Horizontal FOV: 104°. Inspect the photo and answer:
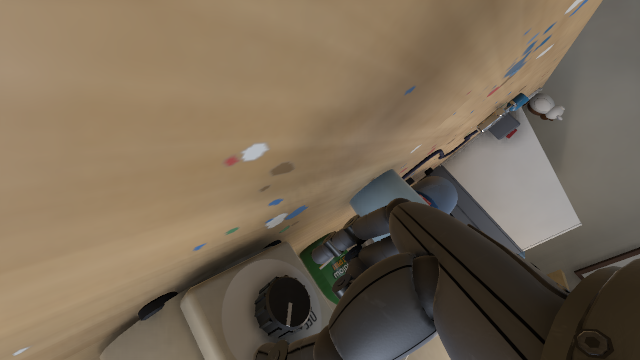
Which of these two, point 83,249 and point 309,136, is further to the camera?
point 309,136

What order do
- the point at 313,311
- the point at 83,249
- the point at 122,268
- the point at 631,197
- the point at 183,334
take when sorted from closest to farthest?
the point at 83,249
the point at 122,268
the point at 183,334
the point at 313,311
the point at 631,197

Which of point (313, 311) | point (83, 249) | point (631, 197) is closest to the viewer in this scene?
point (83, 249)

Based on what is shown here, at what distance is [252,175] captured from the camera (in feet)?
0.313

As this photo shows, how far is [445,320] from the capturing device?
0.200ft

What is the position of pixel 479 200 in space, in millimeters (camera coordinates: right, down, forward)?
(486, 62, 772)

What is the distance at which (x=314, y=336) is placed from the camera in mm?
92

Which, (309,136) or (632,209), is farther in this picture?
(632,209)

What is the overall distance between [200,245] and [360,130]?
96mm

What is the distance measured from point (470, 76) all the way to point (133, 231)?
20.1 centimetres

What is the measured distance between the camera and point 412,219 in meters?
0.095

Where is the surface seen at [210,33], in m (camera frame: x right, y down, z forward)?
(-0.019, -0.025, 0.044)

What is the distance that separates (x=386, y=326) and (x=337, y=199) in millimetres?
171

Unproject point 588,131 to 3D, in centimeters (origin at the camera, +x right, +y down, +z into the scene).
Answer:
(101.7, -18.4, 96.0)

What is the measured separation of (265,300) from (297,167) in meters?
0.081

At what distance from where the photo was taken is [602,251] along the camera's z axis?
993mm

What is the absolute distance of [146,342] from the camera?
5.57 inches

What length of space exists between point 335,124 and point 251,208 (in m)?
0.057

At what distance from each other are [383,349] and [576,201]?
138.0 cm

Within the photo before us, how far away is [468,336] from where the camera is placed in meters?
0.055

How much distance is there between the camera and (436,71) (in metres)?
0.123

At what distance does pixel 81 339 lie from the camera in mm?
128

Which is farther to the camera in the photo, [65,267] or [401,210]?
[401,210]
